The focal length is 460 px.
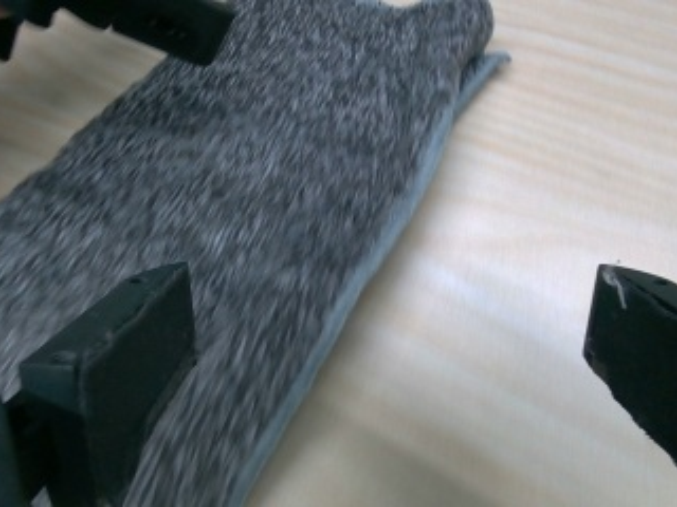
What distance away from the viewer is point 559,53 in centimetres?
20.0

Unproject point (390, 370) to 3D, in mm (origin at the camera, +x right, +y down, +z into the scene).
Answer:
(16, 36, 142)

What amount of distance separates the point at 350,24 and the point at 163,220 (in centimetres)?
12.1

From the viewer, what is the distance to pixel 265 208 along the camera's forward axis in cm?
16.5

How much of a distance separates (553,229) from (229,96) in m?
0.14

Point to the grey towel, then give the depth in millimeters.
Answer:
(252, 180), 172 millimeters

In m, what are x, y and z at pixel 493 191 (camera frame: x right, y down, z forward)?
(0.058, -0.023, 0.169)

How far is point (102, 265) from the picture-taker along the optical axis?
6.42 inches

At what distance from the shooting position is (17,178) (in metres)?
0.19

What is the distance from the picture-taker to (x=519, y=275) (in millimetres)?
153

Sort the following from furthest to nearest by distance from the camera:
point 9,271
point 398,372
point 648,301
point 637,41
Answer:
point 637,41
point 9,271
point 398,372
point 648,301

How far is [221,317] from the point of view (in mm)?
145

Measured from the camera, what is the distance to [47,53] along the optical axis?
0.23 meters

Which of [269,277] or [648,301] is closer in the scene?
[648,301]

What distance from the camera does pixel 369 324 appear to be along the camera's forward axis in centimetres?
15.0

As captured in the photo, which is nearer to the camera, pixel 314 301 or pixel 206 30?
pixel 314 301

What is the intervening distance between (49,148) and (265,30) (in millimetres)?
108

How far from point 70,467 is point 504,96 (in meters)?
0.19
